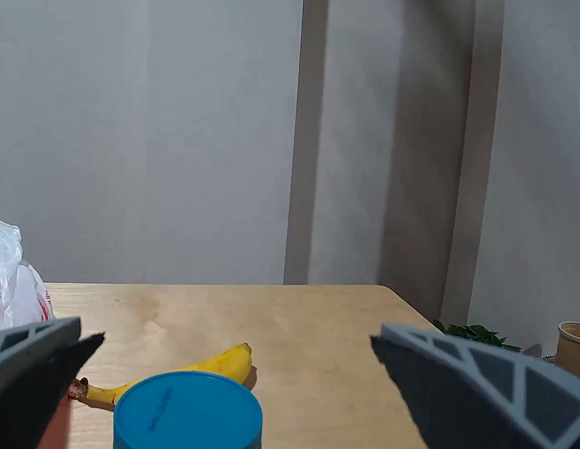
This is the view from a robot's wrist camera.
Input: depth of point <382, 206>
Output: 192 cm.
Input: Camera distance of point <383, 431>?
Output: 36 cm.
Input: What's the depth to point <578, 332>?
Output: 193 cm.
Input: Depth of point <464, 19> from the viewer?
Output: 184 cm.
Input: Estimate depth: point <92, 220>.
Output: 161 cm.
